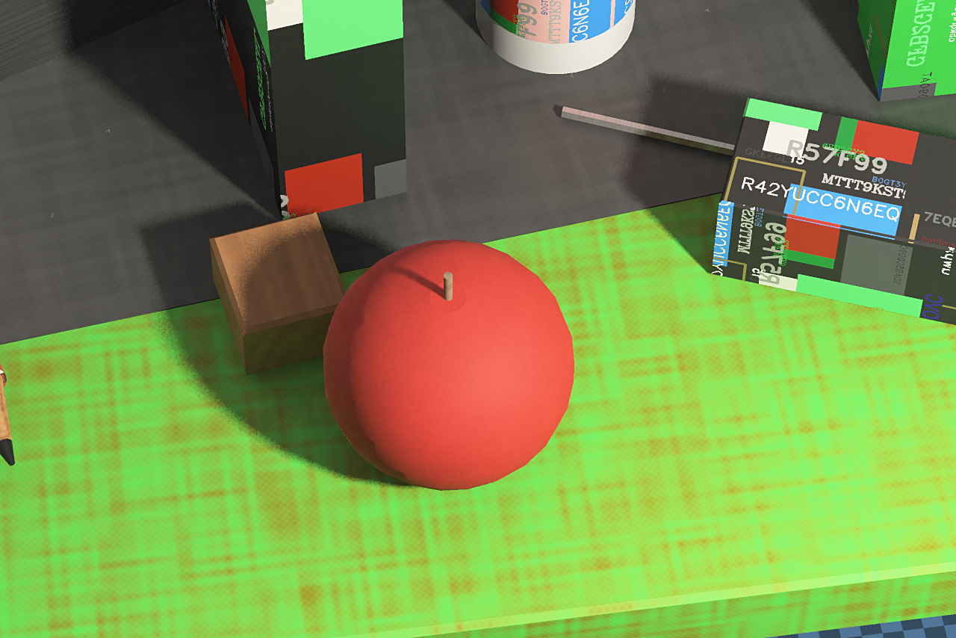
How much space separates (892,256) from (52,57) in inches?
10.95

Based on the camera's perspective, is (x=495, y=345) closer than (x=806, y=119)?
Yes

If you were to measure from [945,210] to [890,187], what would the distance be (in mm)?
18

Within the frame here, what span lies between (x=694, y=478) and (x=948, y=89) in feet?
0.551

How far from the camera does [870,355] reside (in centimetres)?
96.3

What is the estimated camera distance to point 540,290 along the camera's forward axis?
2.980 ft

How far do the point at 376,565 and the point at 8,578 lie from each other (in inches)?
4.14

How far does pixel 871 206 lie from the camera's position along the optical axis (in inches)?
37.33

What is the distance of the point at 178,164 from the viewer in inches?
39.50

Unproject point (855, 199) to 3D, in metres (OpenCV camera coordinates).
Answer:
(0.112, -0.035, 0.950)

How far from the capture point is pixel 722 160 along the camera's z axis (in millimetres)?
1005

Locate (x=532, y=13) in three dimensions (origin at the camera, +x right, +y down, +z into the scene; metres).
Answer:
(0.017, -0.095, 1.003)

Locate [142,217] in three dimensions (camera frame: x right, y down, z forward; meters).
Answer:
(-0.104, -0.031, 0.991)

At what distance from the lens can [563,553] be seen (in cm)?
92.2

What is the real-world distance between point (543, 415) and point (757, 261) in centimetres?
10.4

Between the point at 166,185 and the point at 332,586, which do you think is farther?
the point at 166,185

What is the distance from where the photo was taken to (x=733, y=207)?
949 mm

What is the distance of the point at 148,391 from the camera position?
95.5 cm

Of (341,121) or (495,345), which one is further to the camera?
(341,121)

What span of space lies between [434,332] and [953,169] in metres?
0.175

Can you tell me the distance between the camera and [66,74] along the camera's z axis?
1.024m
